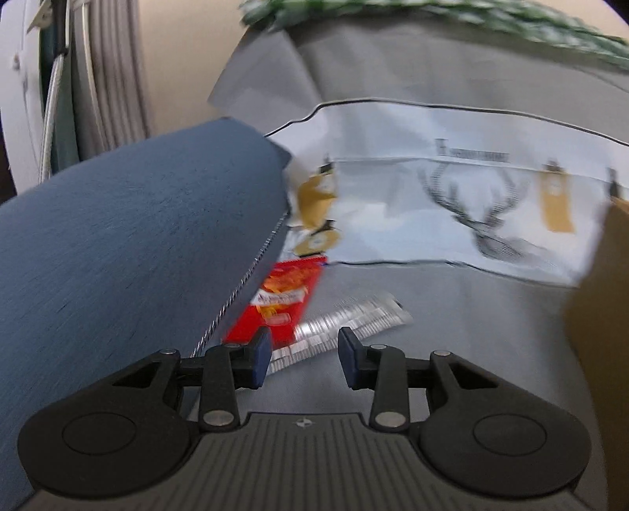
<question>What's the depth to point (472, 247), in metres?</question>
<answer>approx. 0.319 m</answer>
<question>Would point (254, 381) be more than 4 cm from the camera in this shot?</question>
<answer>yes</answer>
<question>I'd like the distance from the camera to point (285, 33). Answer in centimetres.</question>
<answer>approx. 34.5 cm</answer>
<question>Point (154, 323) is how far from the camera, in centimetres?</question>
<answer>approx. 14.4 cm</answer>
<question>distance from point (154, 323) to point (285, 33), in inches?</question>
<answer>approx. 17.3 in</answer>
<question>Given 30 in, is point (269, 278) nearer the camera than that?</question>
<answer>yes</answer>
